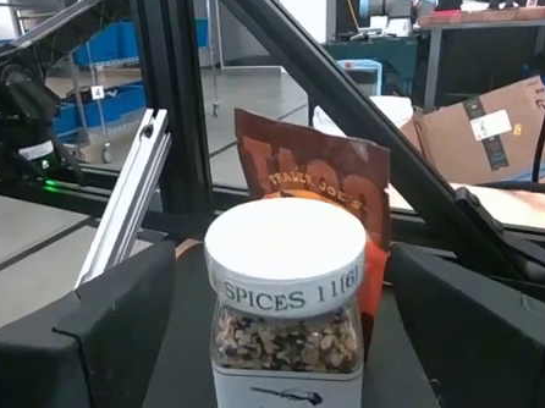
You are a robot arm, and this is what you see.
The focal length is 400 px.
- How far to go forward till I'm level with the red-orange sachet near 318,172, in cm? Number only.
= 5.3
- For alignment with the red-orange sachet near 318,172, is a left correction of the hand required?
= no
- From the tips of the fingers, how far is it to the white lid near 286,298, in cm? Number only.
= 1.6
